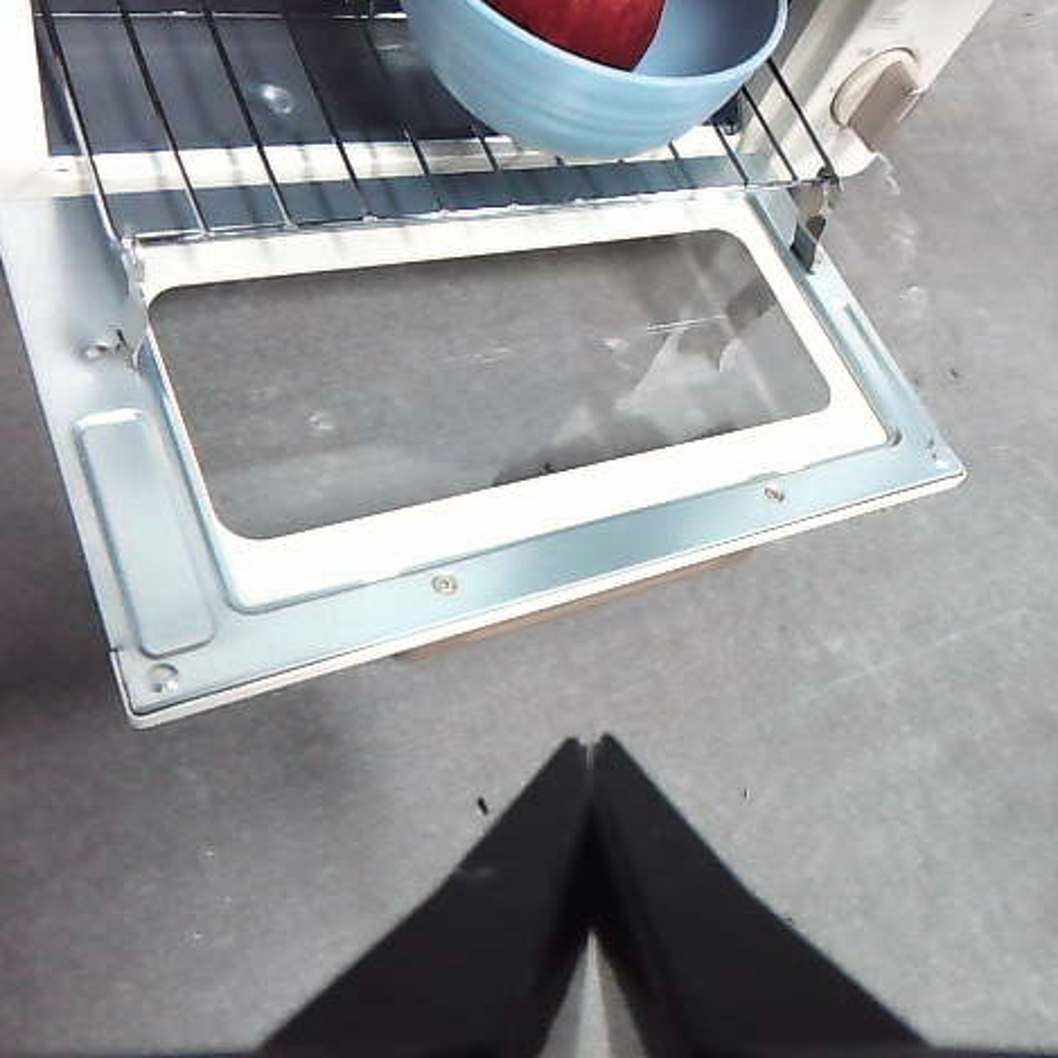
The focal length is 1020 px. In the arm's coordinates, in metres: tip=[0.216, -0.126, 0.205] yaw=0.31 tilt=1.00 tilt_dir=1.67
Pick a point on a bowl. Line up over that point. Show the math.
Bowl: pixel (598, 91)
Spot straight below the gripper: (379, 1027)
Error right in the image: about 0.018 m
Error up in the image: about 0.221 m
Image right, in the arm's axes = (cos(yaw), sin(yaw)) = (cos(0.31), sin(0.31)) = (0.952, 0.305)
Image up, in the arm's axes = (-sin(yaw), cos(yaw)) = (-0.305, 0.952)
Move = error right * image right + error up * image up = 0.018 * (0.952, 0.305) + 0.221 * (-0.305, 0.952) = (-0.050, 0.216) m
Goal = tip + move = (0.216, -0.126) + (-0.050, 0.216) = (0.166, 0.090) m
Length of the move = sqrt((-0.050)^2 + 0.216^2) = 0.222 m
Lined up before the move (within 0.02 m)? 0.222 >= 0.02, so no
